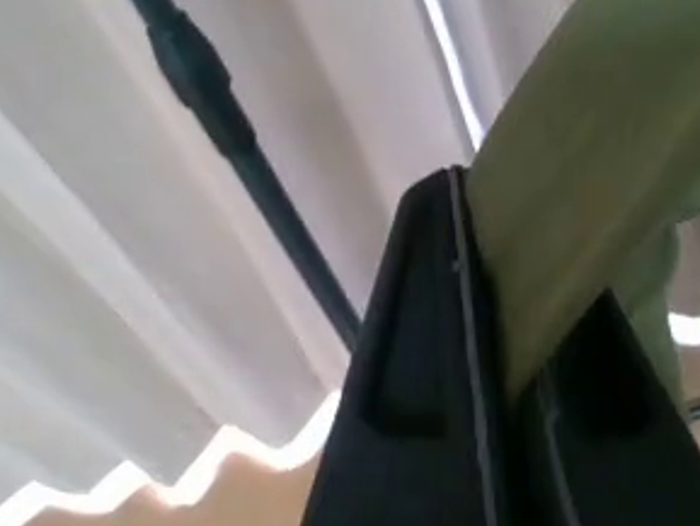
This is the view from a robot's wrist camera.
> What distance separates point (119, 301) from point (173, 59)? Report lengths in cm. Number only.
56.7
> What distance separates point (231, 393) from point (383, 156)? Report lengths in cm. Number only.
41.5
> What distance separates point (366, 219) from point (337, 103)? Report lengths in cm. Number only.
15.9
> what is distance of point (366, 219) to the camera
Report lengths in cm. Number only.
91.6
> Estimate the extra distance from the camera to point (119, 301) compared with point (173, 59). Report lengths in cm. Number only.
51.9
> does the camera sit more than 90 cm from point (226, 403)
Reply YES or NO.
YES
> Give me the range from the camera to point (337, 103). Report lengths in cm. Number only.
80.8
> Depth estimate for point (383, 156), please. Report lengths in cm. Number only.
85.3
